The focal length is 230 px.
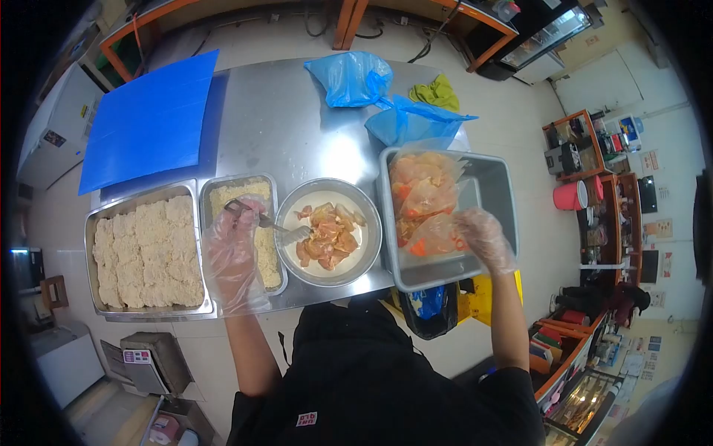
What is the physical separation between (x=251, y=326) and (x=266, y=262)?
0.275m

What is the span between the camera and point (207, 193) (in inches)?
19.65

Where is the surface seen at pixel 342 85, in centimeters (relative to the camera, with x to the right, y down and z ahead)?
(-5.9, -40.4, 56.5)

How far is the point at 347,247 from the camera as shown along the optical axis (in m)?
0.549

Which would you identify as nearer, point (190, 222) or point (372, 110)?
point (190, 222)

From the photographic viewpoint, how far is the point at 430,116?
1.605ft

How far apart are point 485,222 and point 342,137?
46.6cm

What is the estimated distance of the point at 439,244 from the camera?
1.704 feet

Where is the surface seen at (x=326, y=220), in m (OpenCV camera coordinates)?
(-0.089, -0.013, 0.552)

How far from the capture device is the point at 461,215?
1.419 feet

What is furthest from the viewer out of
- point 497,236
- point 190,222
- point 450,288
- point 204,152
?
point 450,288

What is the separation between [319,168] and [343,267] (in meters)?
0.279

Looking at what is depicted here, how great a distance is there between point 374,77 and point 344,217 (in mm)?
424

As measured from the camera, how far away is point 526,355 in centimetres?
32.5

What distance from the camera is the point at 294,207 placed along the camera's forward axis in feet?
1.777

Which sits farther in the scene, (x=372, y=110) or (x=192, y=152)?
(x=372, y=110)

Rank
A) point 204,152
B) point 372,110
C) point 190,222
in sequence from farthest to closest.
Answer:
point 372,110 > point 204,152 > point 190,222

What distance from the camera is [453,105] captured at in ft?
2.509

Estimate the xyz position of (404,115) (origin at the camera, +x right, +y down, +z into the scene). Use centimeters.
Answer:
(10.0, -26.4, 49.6)

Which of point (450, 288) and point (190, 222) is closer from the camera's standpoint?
point (190, 222)

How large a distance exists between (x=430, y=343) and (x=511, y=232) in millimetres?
1583

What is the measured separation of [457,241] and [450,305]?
30.39 inches

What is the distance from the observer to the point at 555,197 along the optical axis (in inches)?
94.86
